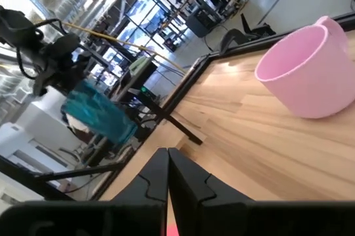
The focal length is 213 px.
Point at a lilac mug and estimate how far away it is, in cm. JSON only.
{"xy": [305, 68], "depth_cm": 22.8}
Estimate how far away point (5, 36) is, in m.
0.408
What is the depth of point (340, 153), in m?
0.230
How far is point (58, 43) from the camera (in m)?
0.450
